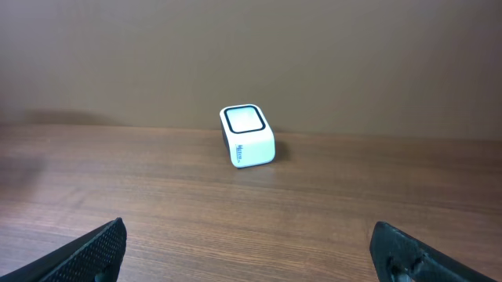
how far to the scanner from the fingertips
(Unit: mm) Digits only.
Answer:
391
